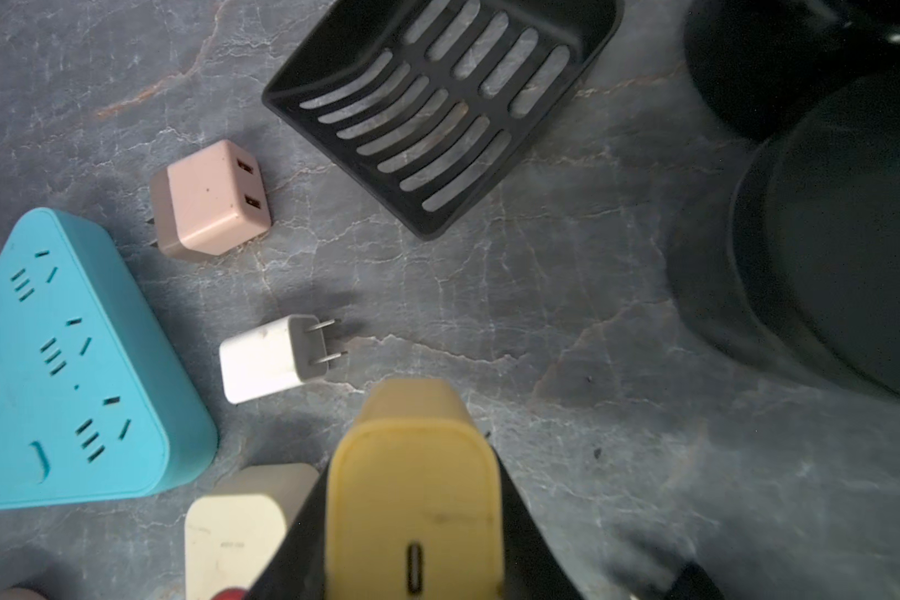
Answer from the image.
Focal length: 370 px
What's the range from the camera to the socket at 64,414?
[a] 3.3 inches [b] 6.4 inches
[b]
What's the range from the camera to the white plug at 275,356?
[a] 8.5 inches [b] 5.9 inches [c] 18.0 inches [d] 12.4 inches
[b]
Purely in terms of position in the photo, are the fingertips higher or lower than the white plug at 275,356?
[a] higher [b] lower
[b]
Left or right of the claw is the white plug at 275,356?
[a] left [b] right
[a]
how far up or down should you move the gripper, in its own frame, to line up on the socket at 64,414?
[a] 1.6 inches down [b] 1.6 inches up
[a]
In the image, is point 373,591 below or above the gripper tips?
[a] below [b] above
[a]
